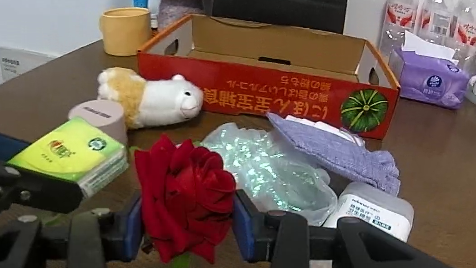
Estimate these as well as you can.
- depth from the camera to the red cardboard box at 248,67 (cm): 38.7
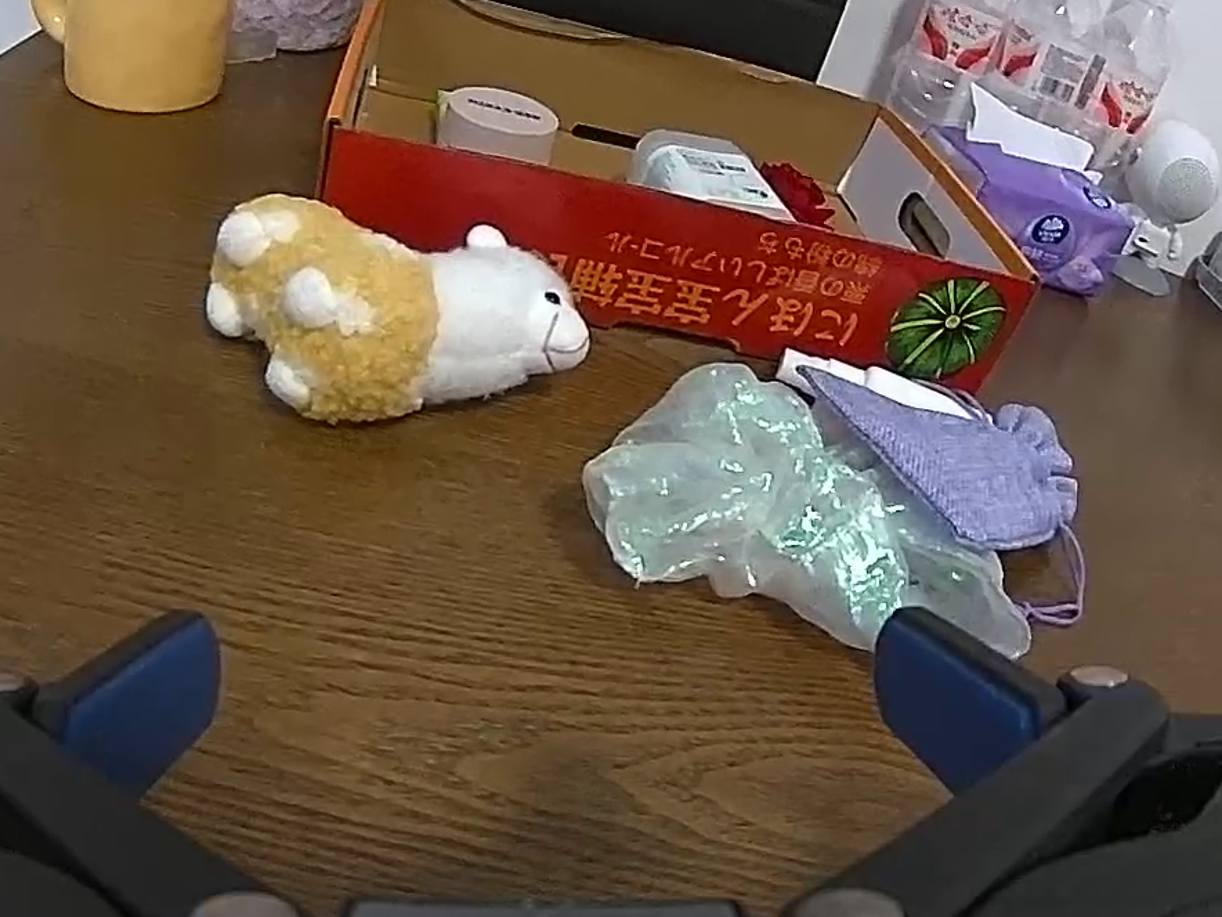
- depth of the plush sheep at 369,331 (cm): 32.1
